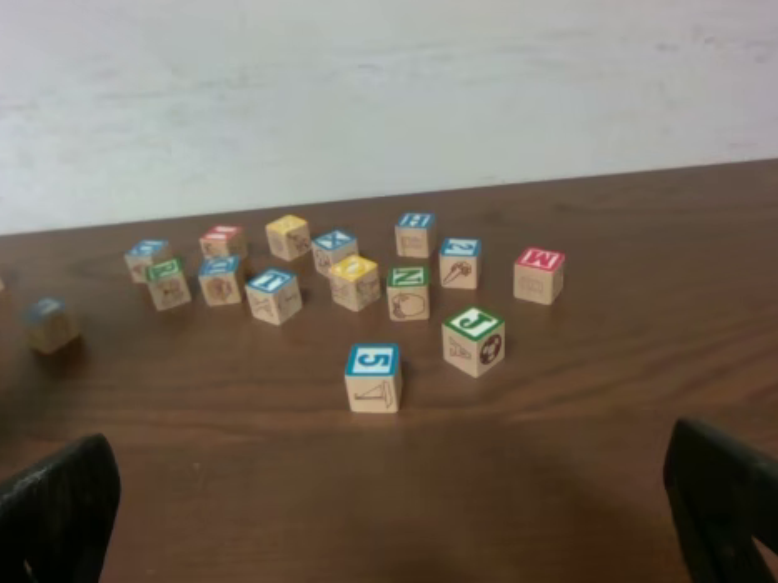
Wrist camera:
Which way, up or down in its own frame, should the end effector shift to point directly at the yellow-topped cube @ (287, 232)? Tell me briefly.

You'd move down.

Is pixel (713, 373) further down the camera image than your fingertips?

No.

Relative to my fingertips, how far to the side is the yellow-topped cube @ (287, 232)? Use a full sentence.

With respect to the gripper tips, the lateral displacement of the yellow-topped cube @ (287, 232) is 3.4 inches to the left.

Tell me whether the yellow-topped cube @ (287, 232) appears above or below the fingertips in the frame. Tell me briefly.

In the frame, the yellow-topped cube @ (287, 232) is above the fingertips.

